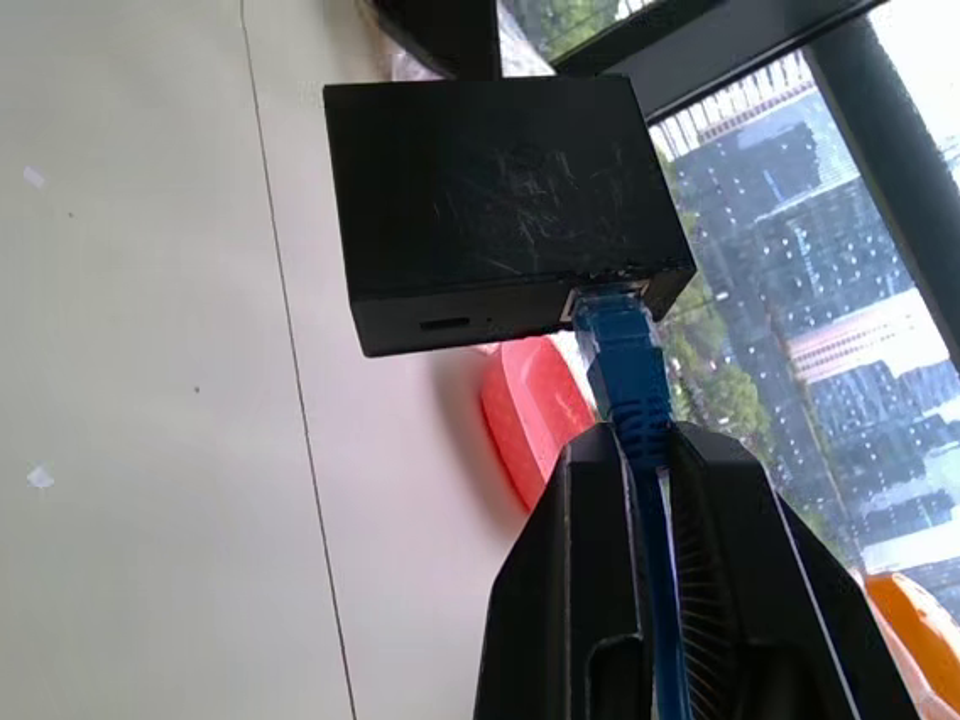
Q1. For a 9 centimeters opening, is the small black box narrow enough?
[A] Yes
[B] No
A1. A

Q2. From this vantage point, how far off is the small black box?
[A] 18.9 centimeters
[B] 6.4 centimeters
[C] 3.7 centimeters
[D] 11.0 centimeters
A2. D

